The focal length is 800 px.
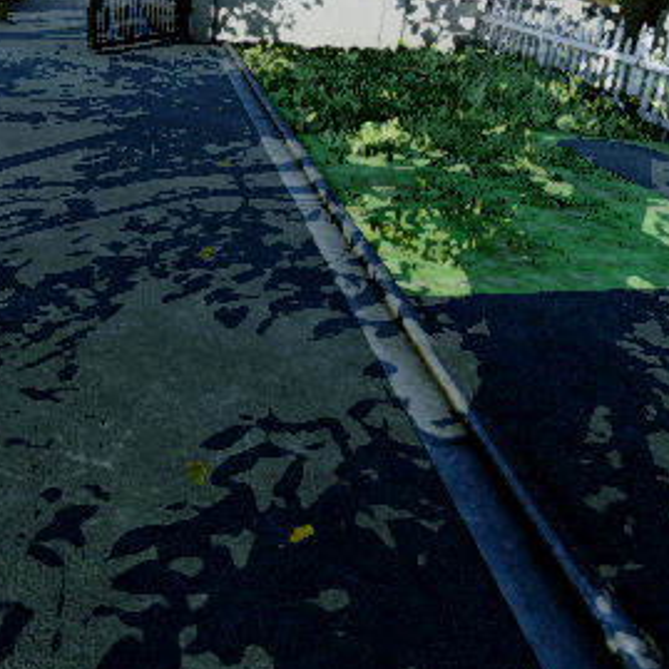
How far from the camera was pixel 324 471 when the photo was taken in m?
3.04

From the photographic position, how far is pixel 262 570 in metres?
2.57

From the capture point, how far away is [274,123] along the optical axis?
775 centimetres

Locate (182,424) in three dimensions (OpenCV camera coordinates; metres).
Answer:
(-0.59, 0.32, 3.15)

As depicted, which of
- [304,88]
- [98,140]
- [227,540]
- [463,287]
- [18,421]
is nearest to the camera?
[227,540]

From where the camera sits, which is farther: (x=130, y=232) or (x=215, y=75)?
(x=215, y=75)

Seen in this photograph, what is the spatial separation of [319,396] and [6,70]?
23.1ft

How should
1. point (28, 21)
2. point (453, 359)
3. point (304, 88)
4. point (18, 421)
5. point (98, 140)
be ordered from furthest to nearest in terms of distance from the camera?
point (28, 21), point (304, 88), point (98, 140), point (453, 359), point (18, 421)

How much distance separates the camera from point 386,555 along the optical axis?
2729mm

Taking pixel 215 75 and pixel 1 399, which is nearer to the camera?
pixel 1 399

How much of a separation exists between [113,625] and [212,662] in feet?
0.95

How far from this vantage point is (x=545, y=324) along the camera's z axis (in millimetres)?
4305

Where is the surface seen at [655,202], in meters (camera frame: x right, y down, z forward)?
(2.53, -1.09, 6.43)

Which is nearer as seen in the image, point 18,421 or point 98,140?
point 18,421

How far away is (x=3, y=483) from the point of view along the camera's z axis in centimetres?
271

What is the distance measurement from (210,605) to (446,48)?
42.3ft

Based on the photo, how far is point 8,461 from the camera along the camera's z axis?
281 cm

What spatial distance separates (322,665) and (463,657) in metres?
0.40

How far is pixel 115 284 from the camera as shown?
4.10 m

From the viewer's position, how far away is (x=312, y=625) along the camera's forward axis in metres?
2.43

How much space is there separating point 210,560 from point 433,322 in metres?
2.03

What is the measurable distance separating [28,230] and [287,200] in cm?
192

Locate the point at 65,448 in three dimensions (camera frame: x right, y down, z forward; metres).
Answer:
(-0.96, 0.38, 2.91)
